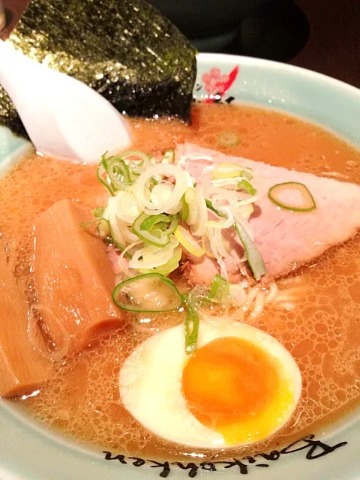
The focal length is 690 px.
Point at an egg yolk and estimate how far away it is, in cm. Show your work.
Position in the image: (236, 389)
Edges: (193, 355), (280, 423)
Span in the image = sqrt((280 - 193)^2 + (423 - 355)^2) = 110 px
Real span ≈ 3.1 cm
Distance from the camera = focal length * real span / span in the image = 690 * 3.1 / 110 = 19.4 cm
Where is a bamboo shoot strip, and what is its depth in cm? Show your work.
Position in the image: (73, 277)
Edges: (58, 202), (85, 345)
Span in the image = sqrt((85 - 58)^2 + (345 - 202)^2) = 146 px
Real span ≈ 4.5 cm
Distance from the camera = focal length * real span / span in the image = 690 * 4.5 / 146 = 21.3 cm
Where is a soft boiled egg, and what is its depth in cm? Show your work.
Position in the image: (211, 385)
Edges: (119, 386), (301, 385)
Span in the image = sqrt((301 - 119)^2 + (386 - 385)^2) = 182 px
Real span ≈ 5.2 cm
Distance from the camera = focal length * real span / span in the image = 690 * 5.2 / 182 = 19.7 cm
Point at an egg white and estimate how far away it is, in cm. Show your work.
Position in the image: (166, 381)
Edges: (122, 400), (287, 351)
Span in the image = sqrt((287 - 122)^2 + (400 - 351)^2) = 172 px
Real span ≈ 5.0 cm
Distance from the camera = focal length * real span / span in the image = 690 * 5.0 / 172 = 20.1 cm
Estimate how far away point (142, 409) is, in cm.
19.5
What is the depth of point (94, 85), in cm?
29.2
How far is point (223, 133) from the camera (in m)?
0.29
